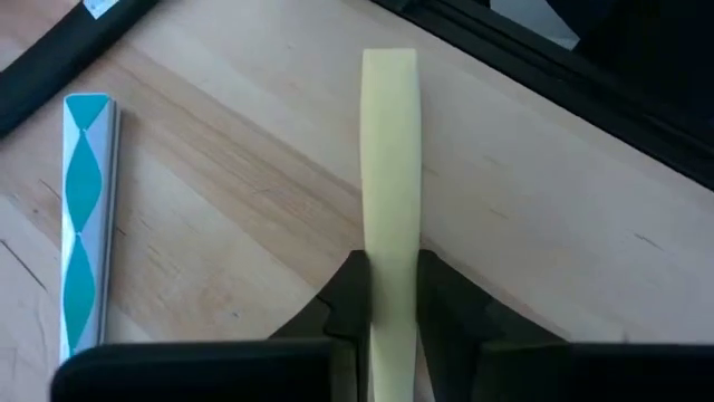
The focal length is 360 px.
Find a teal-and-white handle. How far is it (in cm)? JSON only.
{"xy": [86, 223], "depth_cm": 9.5}
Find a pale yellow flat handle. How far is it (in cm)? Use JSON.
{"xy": [389, 168], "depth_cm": 8.7}
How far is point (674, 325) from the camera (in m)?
0.079
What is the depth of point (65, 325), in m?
0.091
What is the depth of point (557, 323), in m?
0.081
